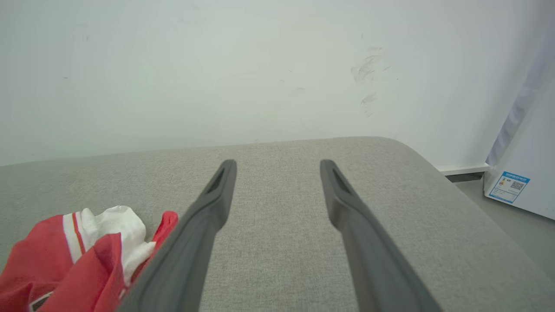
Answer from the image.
Work out how far point (166, 130) is from the camera's viewpoint. A rough figure will do.
~650 mm

How much distance separates the camera from point (350, 211)? A rough figure will do.
~76 mm

Give me the range from the camera to point (247, 37). A rough figure will do.
~536 mm

Is the distance from the camera to point (389, 167) greater than the distance to point (500, 263)? (Y/N)
Y

Point (122, 59) vs point (478, 93): is the first one nearer the camera? (Y/N)
Y

What's the distance between point (500, 263) and point (247, 37)? A rough figure will do.
~616 mm

How long would a straight line from point (166, 130) to point (478, 93) be? A rough figure will do.
~987 mm

